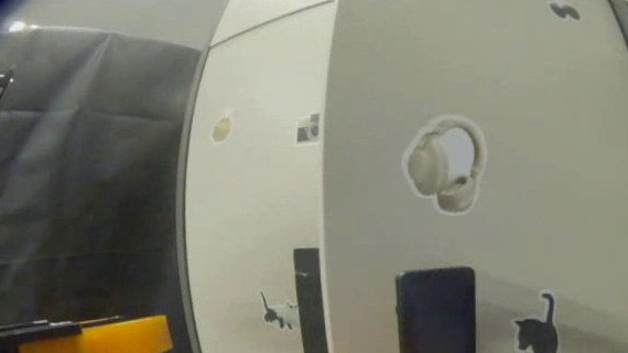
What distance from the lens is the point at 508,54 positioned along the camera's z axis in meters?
0.16

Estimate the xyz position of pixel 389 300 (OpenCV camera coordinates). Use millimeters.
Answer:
(30, 59, 137)

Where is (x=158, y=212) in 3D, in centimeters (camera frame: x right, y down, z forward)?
(-34.7, 6.1, 72.4)

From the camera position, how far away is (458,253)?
0.14 meters

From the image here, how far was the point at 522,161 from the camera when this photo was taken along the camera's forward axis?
15.0 centimetres

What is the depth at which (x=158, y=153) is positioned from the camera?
29.65 inches

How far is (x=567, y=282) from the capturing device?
0.13m

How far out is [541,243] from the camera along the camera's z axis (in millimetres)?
139

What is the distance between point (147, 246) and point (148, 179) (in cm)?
16.1

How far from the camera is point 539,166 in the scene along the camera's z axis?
0.486 feet

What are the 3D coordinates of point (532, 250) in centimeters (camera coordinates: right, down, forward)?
(10.2, 3.7, 13.9)

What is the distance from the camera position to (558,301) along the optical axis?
13.1 cm

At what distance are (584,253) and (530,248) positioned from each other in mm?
34

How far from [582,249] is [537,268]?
30 millimetres

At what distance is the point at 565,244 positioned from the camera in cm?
13.7

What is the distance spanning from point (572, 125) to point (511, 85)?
0.04 m
